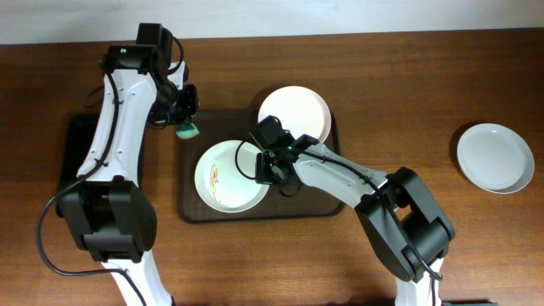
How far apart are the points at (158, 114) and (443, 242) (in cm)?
54.2
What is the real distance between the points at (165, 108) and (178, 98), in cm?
3.1
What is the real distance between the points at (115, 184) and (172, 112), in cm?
28.6
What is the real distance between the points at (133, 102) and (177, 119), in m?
0.226
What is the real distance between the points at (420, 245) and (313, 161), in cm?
20.7
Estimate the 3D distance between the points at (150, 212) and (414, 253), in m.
0.356
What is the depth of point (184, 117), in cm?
76.5
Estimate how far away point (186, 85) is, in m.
0.760
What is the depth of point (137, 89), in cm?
55.1
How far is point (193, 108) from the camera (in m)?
0.744
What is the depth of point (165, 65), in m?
0.630
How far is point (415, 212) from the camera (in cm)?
52.7
